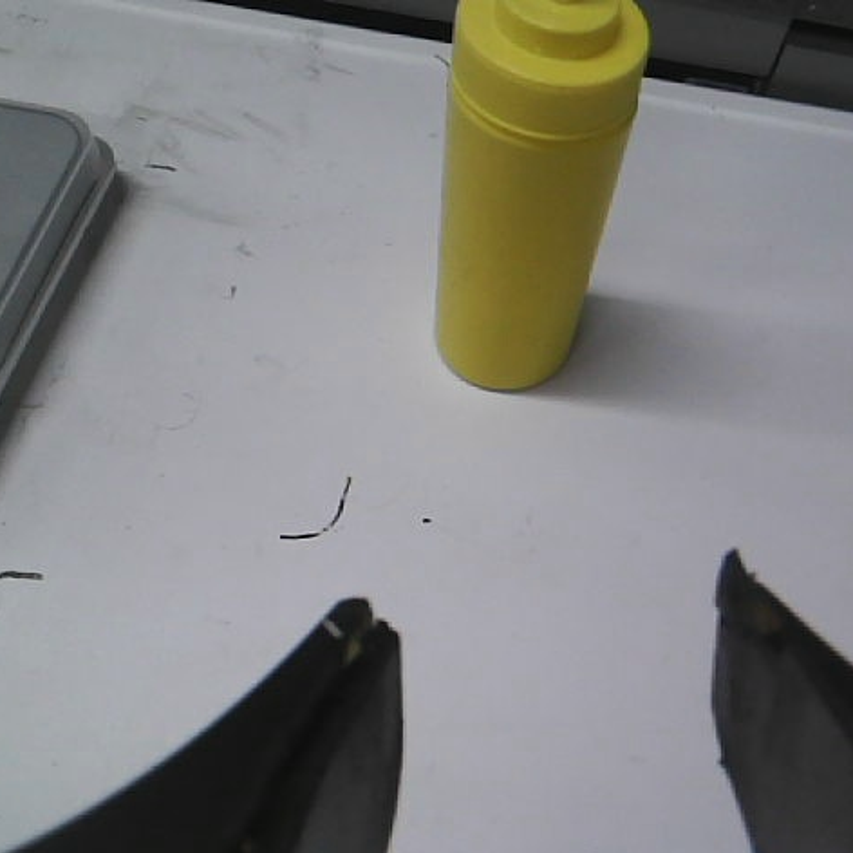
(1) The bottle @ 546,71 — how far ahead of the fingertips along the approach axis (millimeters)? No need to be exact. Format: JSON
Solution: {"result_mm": 180}
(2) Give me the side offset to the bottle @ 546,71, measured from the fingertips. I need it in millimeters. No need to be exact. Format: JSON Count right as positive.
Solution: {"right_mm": -1}
